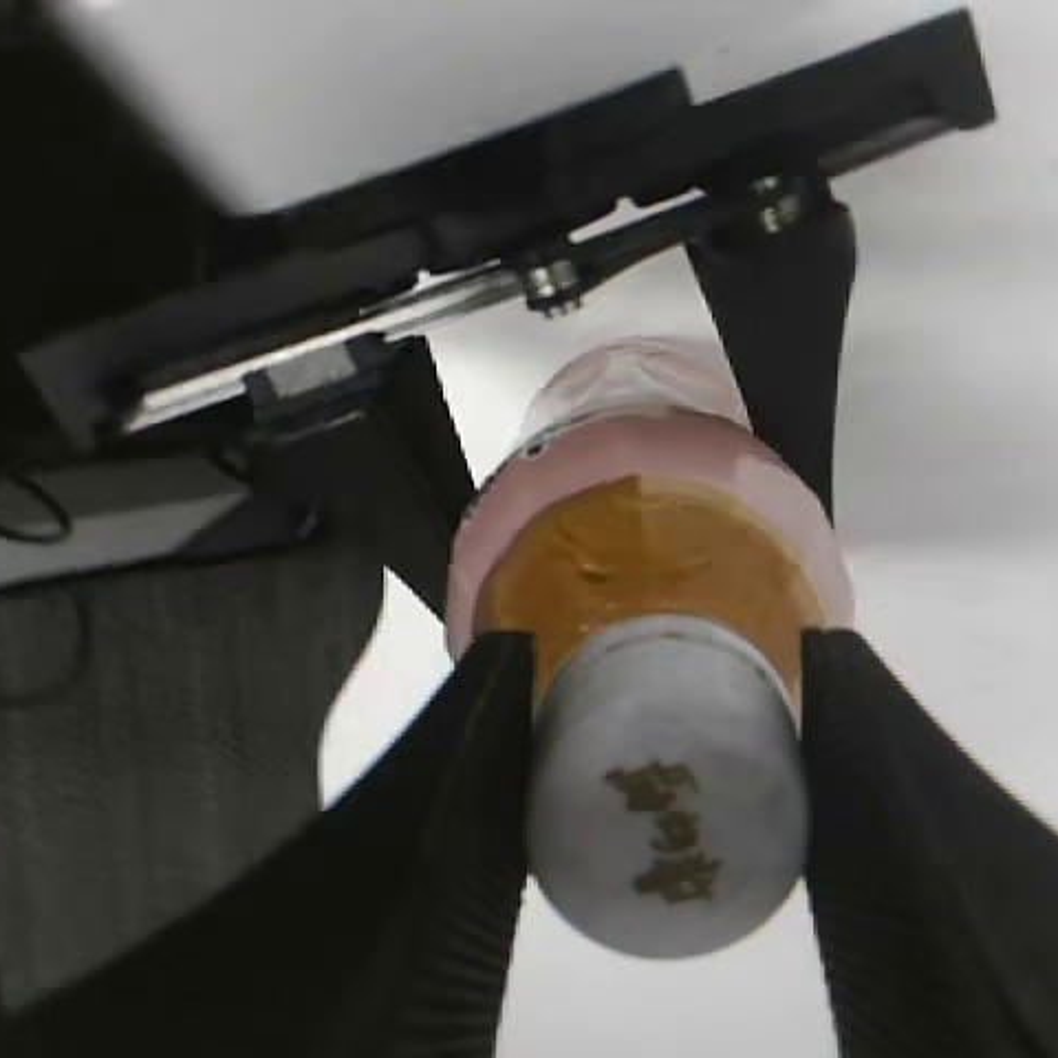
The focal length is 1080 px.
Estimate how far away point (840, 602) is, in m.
0.162
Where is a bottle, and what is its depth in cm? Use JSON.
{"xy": [664, 560], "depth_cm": 14.3}
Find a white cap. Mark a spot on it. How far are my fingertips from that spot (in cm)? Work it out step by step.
Where the fingertips would meet: pixel (671, 714), depth ≈ 12.1 cm
White cap: pixel (668, 805), depth ≈ 10.6 cm
Ahead = object depth - fingertip depth = 10.6 - 12.1 = -1.5 cm
Right of the fingertips ≈ 0.0 cm
Down from the fingertips ≈ 0.6 cm
Straight-line distance = sqrt(ahead^2 + right^2 + down^2) = sqrt((-1.5)^2 + 0.0^2 + 0.6^2) = 1.6 cm
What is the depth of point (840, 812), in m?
0.096
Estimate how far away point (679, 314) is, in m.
0.315
